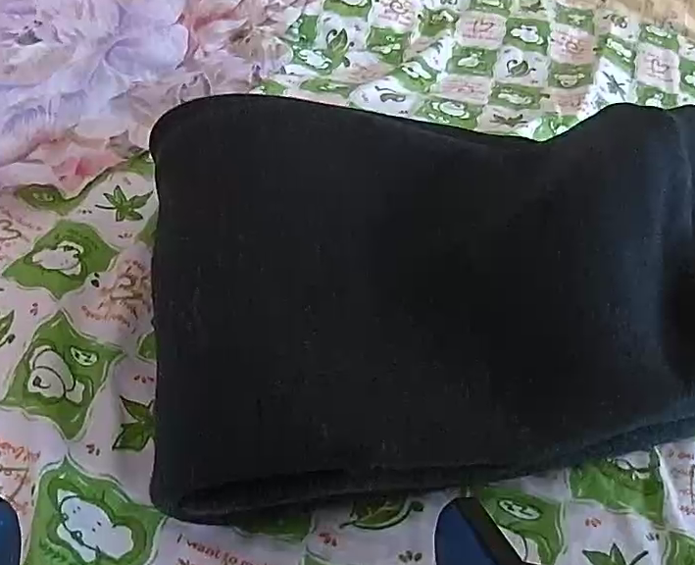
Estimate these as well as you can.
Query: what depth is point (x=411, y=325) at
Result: Roughly 16.6 centimetres from the viewpoint.
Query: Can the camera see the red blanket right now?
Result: Nope.
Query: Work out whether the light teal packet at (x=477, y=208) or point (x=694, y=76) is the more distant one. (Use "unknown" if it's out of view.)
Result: unknown
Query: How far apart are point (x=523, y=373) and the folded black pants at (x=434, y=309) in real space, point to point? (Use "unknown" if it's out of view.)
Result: The distance is about 3.2 centimetres.
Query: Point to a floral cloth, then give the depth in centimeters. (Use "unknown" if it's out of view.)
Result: (x=54, y=52), 30.4 centimetres
